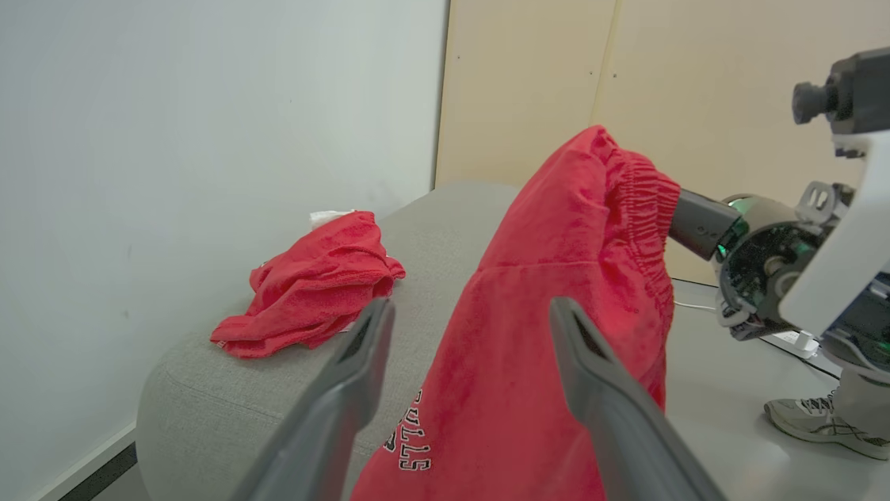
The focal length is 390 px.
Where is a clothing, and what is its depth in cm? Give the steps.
Pixel: (318, 282)
Edge pixels: (224, 349), (381, 244)
Size in the image = √((381 - 224)² + (349 - 244)²) = 189 px
True size ≈ 19.2 cm
Depth = focal length · true size / size in the image = 390 · 19.2 / 189 = 39.6 cm
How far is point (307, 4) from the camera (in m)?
0.752
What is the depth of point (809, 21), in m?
1.146
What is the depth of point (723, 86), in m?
1.275
